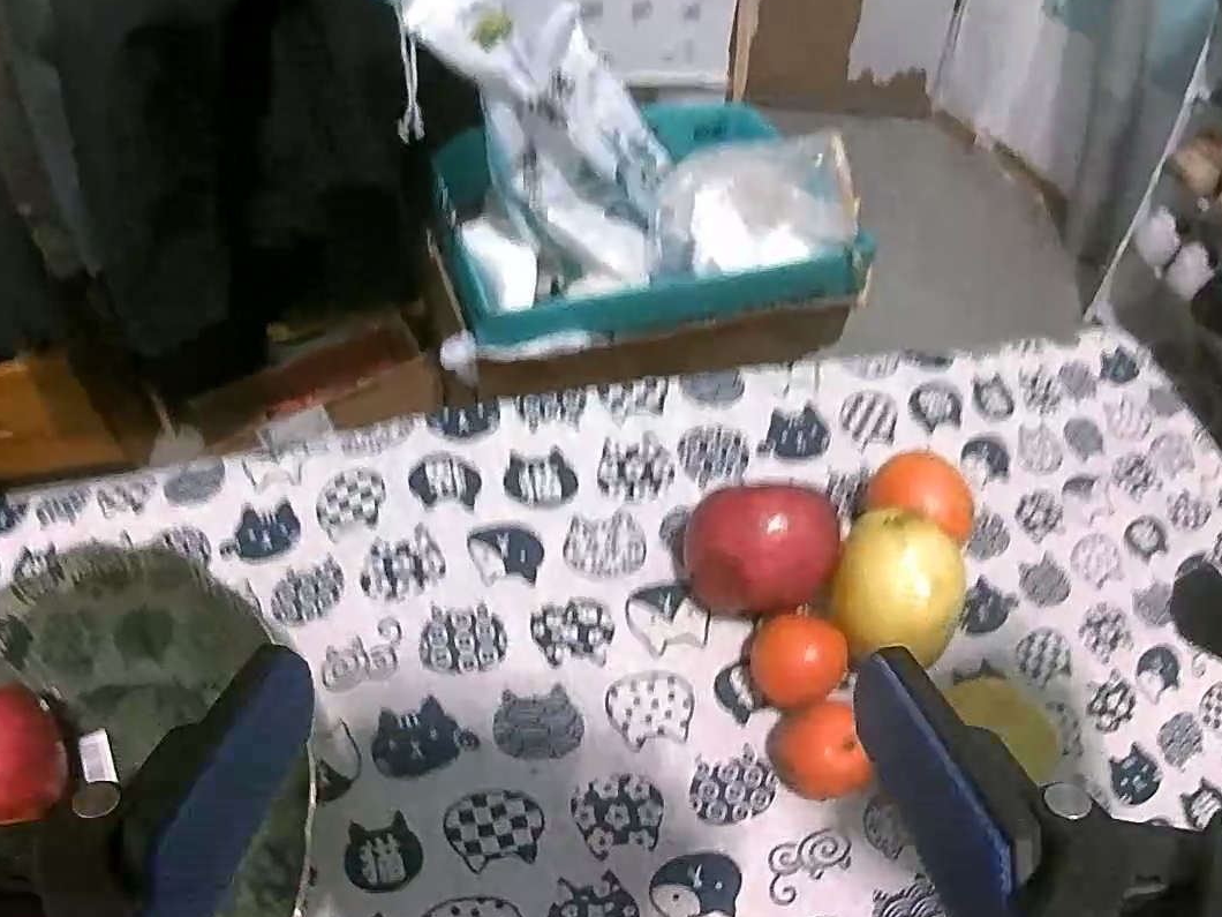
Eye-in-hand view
Guess how far the red apple at pixel (760, 550) is from the lens.
=> 30.1 cm
Guess how far the orange at pixel (920, 482) is from the lens.
=> 33.8 cm
Judging by the image, how wide do you think the red apple at pixel (760, 550) is?
=> 7.3 cm
